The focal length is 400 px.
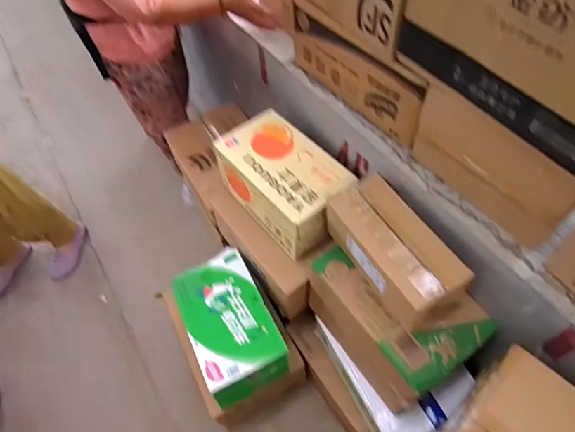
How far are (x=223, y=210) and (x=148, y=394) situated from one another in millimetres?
722

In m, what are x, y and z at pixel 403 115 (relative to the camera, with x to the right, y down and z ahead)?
(0.241, -0.210, 0.837)

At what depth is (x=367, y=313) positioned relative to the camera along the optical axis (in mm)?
875

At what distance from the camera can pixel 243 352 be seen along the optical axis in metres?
1.022

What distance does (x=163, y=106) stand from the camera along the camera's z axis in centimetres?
146.3

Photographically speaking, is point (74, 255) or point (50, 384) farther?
point (74, 255)

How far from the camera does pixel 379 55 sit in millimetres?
787

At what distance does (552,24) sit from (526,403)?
556mm

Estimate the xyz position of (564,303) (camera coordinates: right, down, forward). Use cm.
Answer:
(46.6, 14.7, 67.7)

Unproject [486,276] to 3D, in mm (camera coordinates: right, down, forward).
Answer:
(393, 119, 793)

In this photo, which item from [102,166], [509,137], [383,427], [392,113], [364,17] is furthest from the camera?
[102,166]

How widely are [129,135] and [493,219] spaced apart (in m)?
1.949

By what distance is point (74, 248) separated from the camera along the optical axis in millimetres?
1648

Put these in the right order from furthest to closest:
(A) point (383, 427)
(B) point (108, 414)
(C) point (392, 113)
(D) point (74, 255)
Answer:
(D) point (74, 255)
(B) point (108, 414)
(A) point (383, 427)
(C) point (392, 113)

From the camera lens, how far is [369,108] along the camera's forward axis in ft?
2.977

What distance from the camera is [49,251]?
1.795 m

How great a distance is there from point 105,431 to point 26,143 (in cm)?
142.7

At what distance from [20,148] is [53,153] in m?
0.155

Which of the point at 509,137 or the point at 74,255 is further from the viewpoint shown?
the point at 74,255

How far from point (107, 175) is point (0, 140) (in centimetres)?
52.7

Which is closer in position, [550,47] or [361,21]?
[550,47]

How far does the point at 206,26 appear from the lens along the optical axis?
4.751ft

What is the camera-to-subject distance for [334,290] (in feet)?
2.989
